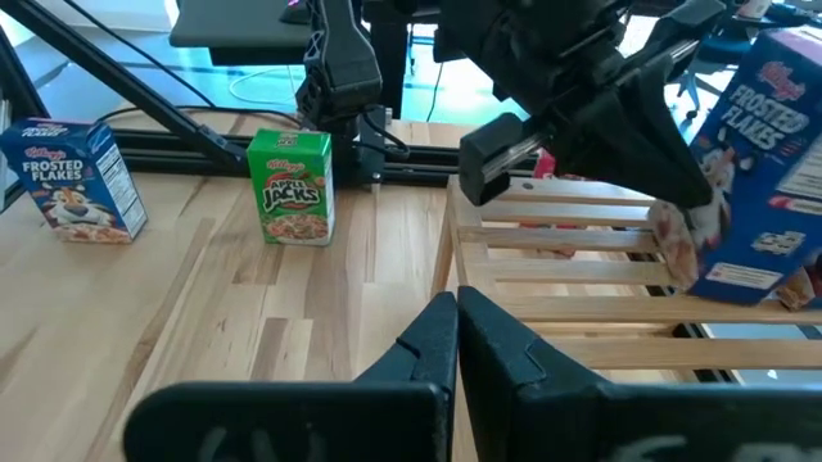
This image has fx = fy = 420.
Identify the direction, left or right, in which the blue cereal box at (64, 158) must move to be horizontally centred in the picture. right
Can you tell me if the blue cereal box at (64, 158) is right or left of the green cereal box at (289, 154) in this shot? left
Would the robot find the green cereal box at (289, 154) too wide for its fingers, which open to 170 millimetres? (Y/N) N
